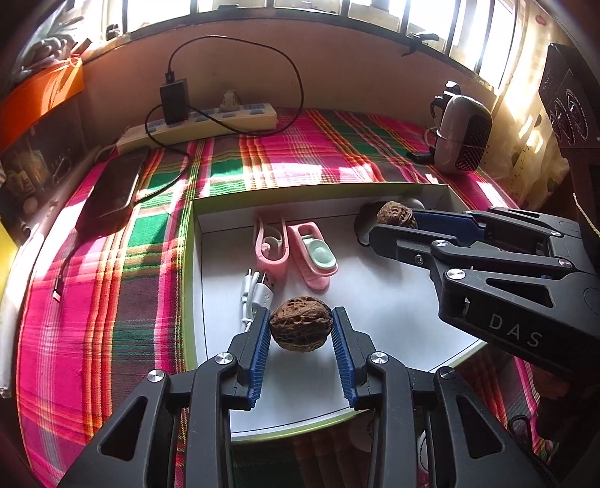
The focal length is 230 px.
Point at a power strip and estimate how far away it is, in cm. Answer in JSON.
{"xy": [257, 116], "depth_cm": 28.6}
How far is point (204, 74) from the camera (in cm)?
29.6
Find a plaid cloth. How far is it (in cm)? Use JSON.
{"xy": [113, 331], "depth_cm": 11.4}
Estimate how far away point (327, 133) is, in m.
0.320
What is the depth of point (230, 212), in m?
0.161
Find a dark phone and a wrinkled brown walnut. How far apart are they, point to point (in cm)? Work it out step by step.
Dark phone: pixel (107, 209), depth ≈ 16.5 cm
Wrinkled brown walnut: pixel (300, 324), depth ≈ 10.2 cm
Difference in the image plane ≈ 20.4 cm
Depth difference = 16.5 − 10.2 = 6.3 cm
Straight-line distance = √(difference in the image plane² + depth difference²) = √(20.4² + 6.3²) = 21.4 cm
